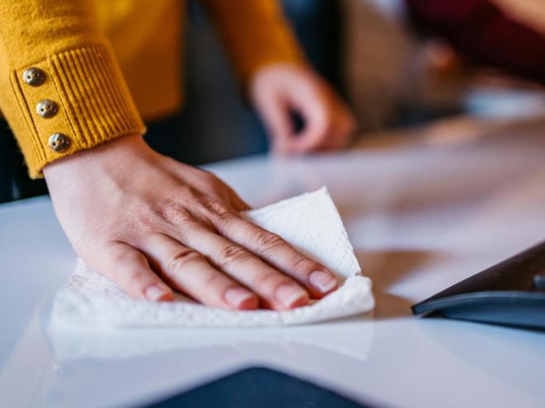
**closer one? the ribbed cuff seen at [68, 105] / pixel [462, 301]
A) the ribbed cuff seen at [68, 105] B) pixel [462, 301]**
B) pixel [462, 301]

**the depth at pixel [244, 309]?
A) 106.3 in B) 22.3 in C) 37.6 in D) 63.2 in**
B) 22.3 in

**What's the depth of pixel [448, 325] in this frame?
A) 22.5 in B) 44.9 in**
A) 22.5 in

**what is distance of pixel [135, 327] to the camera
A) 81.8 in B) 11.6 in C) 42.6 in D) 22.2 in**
D) 22.2 in

